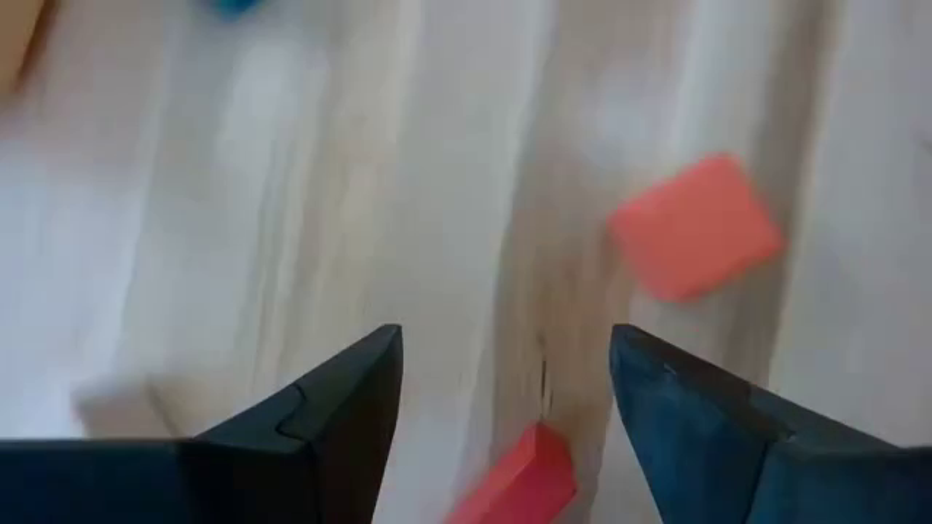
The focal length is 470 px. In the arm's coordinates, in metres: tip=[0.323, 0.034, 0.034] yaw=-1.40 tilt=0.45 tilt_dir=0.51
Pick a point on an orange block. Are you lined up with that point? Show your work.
Orange block: pixel (693, 232)
Going straight down, the gripper lands at: (523, 335)
Offset right in the picture ≈ 0.046 m
Offset up in the picture ≈ 0.029 m
Picture right, in the arm's axes = (cos(yaw), sin(yaw)) = (cos(-1.40), sin(-1.40)) = (0.170, -0.985)
Picture up, in the arm's axes = (-sin(yaw), cos(yaw)) = (0.985, 0.170)
Move = offset right × picture right + offset up × picture up = 0.046 × (0.170, -0.985) + 0.029 × (0.985, 0.170) = (0.036, -0.040) m
New position = tip + move = (0.323, 0.034) + (0.036, -0.040) = (0.359, -0.006) m
Length of the move = √(0.036² + (-0.040)²) = 0.054 m
Lined up (within 0.02 m)? 0.054 ≥ 0.02, so no
